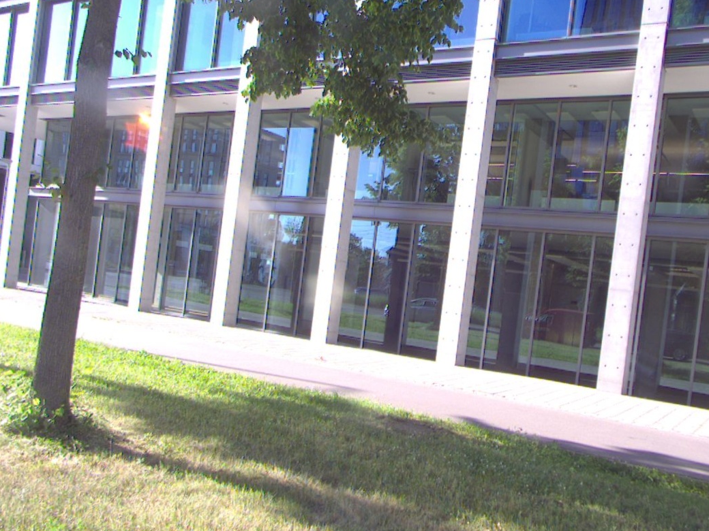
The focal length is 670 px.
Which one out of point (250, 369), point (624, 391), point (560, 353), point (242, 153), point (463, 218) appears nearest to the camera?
point (250, 369)

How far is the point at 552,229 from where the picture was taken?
15946 mm

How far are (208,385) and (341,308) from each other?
8602mm

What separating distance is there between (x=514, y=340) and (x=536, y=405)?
7.45 meters

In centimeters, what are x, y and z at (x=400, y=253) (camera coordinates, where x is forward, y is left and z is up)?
(2046, -141, 34)

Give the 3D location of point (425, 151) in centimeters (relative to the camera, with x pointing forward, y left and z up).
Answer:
(602, -64, 98)

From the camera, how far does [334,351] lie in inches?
623

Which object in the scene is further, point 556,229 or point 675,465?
point 556,229

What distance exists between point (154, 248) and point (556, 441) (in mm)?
16669

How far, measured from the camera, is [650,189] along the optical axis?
13.4 metres

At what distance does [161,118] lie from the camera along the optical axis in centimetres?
2197

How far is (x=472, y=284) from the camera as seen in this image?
1552 cm

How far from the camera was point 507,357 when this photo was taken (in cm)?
1818

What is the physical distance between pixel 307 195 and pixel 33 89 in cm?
1183

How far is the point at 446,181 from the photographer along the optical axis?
109ft

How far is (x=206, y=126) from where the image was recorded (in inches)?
933

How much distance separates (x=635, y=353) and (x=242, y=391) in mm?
9621

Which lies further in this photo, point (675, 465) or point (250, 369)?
point (250, 369)

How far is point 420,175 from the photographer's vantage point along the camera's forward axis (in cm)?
1851

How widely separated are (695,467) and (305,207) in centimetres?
1476

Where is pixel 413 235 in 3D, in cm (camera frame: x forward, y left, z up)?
(1848, -165, 80)

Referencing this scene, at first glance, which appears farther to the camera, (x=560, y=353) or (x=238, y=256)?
(x=560, y=353)

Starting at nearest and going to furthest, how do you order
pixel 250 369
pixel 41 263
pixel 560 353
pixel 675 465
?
pixel 675 465, pixel 250 369, pixel 560 353, pixel 41 263
